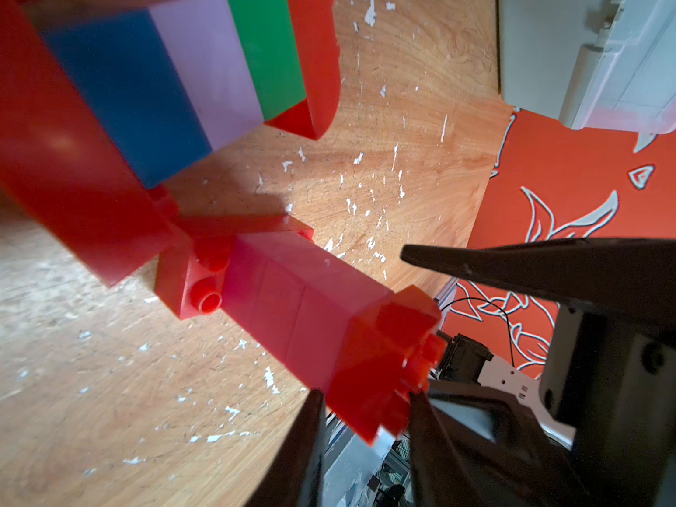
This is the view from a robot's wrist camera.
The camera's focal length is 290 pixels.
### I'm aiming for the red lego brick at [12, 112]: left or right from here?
Left

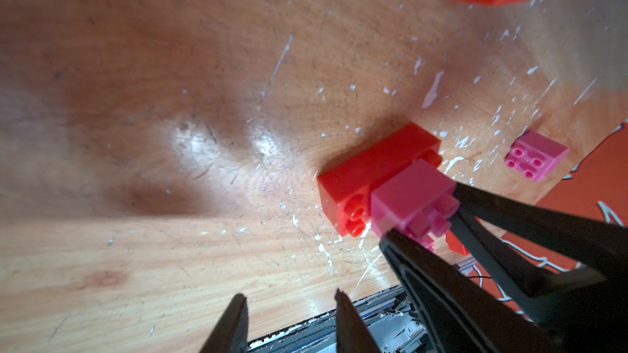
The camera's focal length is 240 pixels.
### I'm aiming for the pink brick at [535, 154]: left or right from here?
Right

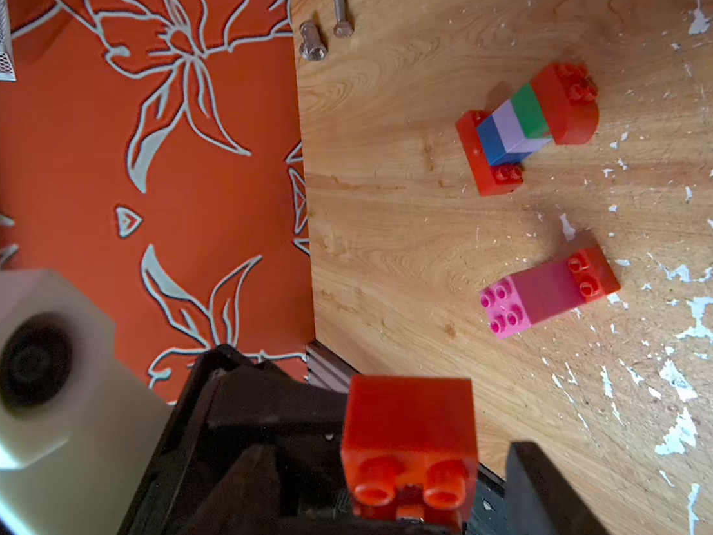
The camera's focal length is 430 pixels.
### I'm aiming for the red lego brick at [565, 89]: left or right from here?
Right

